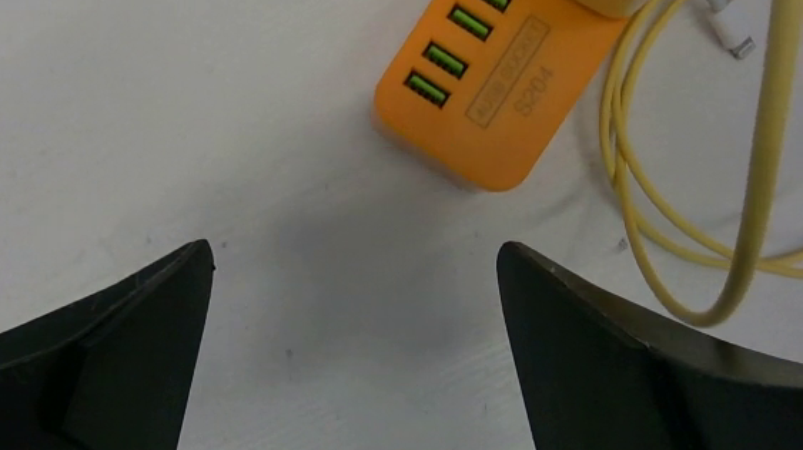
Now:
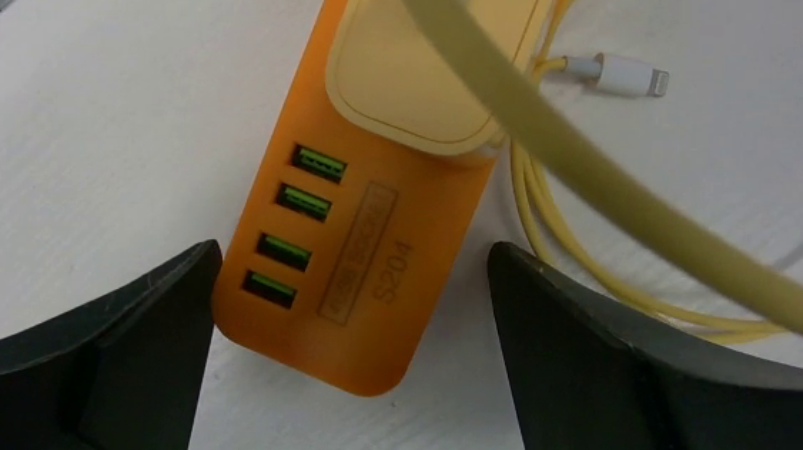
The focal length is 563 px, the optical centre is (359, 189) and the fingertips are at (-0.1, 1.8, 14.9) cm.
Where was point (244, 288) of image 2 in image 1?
[406, 84]
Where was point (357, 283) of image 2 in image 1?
[502, 95]
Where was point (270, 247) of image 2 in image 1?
[434, 55]
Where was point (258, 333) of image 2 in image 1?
[411, 125]
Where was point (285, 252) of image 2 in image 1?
[446, 62]
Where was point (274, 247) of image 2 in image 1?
[438, 55]
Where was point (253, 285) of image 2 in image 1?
[413, 84]
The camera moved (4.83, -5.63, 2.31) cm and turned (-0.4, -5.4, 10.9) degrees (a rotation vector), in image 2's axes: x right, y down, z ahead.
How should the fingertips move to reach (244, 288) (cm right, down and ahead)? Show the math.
In image 1: (406, 84)
Lens distortion: small
Corrected for the turn = (406, 84) rotated by (0.4, 5.4, -10.9) degrees = (438, 67)
Disparity in y = 67 - 288 = -221 px
Pixels from centre = 67 - 189 = -122 px
Depth = (focal length * move down - pixels from centre * move ahead) / disparity = (563 * (-5.63) - (-122) * 2.31) / (-221) = (-3169.69 - (-281.82)) / (-221) = -2887.87 / (-221) = 13.1 cm
Right of the camera = (x - centre x) * depth / focal length = (244 - 359) * 13.1 / 563 = -2.7 cm
Down from the camera = (y - centre y) * depth / focal length = (288 - 189) * 13.1 / 563 = 2.3 cm
Offset = (right, down, depth) - fingertips = (-2.7, 2.3, 13.1) - (-0.1, 1.8, 14.9) = (-2.6, 0.5, -1.8) cm
Between the fingers? maybe
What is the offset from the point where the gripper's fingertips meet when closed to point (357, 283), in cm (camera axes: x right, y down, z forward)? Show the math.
In image 1: (502, 95)
Lens distortion: small
Corrected for the turn = (502, 95) rotated by (0.4, 5.4, -10.9) degrees = (538, 57)
Disparity in y = 57 - 283 = -226 px
Pixels from centre = 57 - 189 = -132 px
Depth = (focal length * move down - pixels from centre * move ahead) / disparity = (563 * (-5.63) - (-132) * 2.31) / (-226) = (-3169.69 - (-304.92)) / (-226) = -2864.77 / (-226) = 12.7 cm
Right of the camera = (x - centre x) * depth / focal length = (357 - 359) * 12.7 / 563 = 0.0 cm
Down from the camera = (y - centre y) * depth / focal length = (283 - 189) * 12.7 / 563 = 2.1 cm
Offset = (right, down, depth) - fingertips = (0.0, 2.1, 12.7) - (-0.1, 1.8, 14.9) = (0.1, 0.3, -2.2) cm
Between the fingers? maybe
